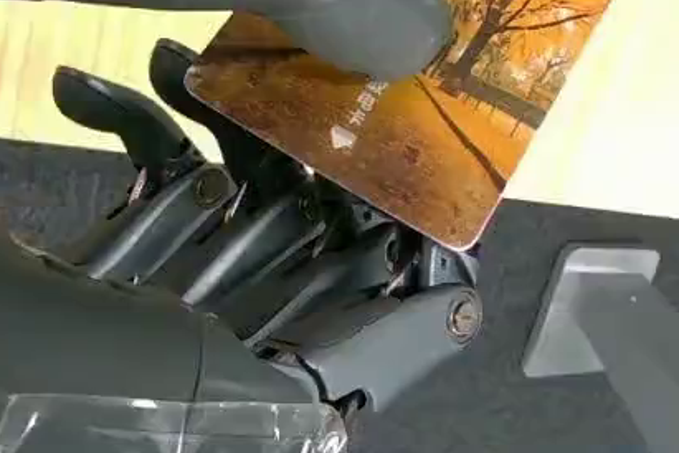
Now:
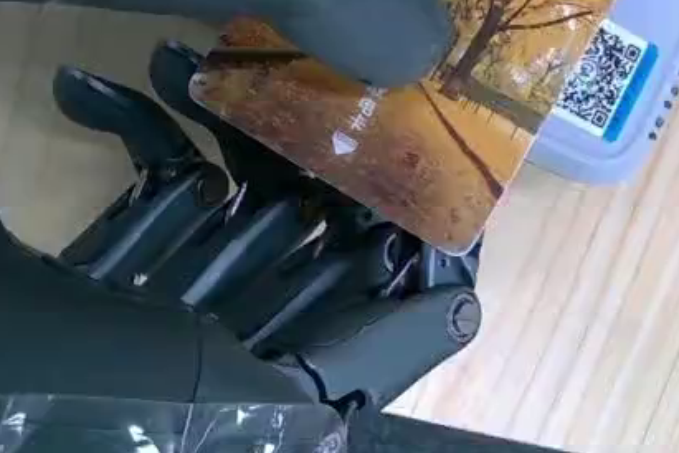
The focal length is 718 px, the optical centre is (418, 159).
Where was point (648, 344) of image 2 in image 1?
[65, 52]
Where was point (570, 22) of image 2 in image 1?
moved
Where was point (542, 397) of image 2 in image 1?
out of view
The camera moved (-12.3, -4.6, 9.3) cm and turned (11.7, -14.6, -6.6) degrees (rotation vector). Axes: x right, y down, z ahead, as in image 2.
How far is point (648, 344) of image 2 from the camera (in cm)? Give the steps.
In image 1: (65, 52)
Lens distortion: small
With the camera's turn undone = (65, 52) rotated by (-11.7, 14.6, 6.6) degrees = (279, 176)
Shift in x = 279 − 648 = -369 px
Pixels from centre = 279 − 418 = -139 px
Depth = (focal length × move right − pixels from centre × move ahead) / shift = (718 × (-12.3) − (-139) × 9.3) / (-369) = (-8831.4 − (-1292.7)) / (-369) = -7538.7 / (-369) = 20.4 cm
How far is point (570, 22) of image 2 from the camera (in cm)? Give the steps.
In image 1: it moved, so can't triangulate
Estimated depth ≈ 14.0 cm
